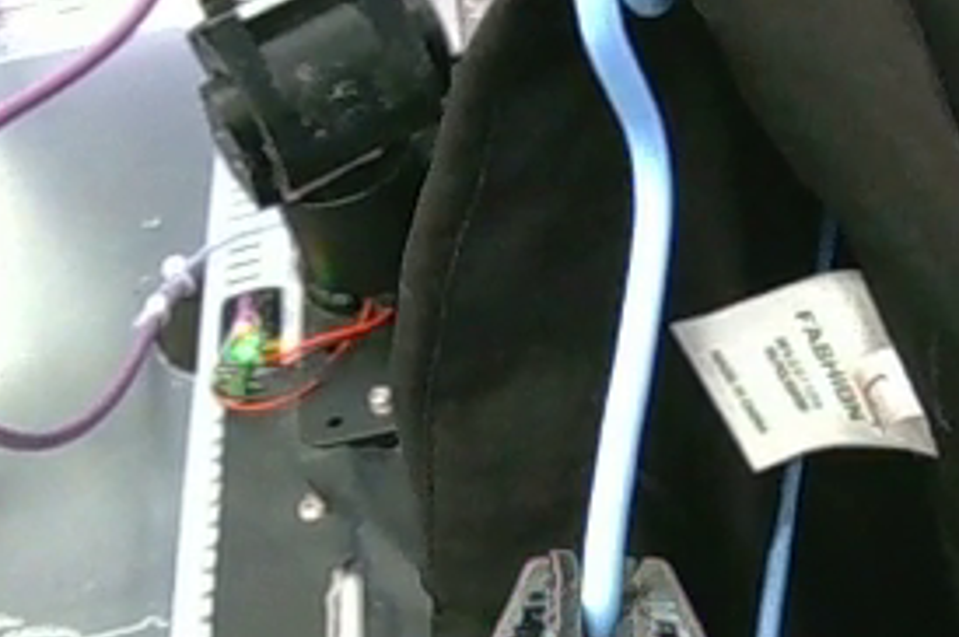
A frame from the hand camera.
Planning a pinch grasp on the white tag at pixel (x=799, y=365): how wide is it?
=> 2.1cm
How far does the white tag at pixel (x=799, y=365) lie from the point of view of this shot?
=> 15.7cm
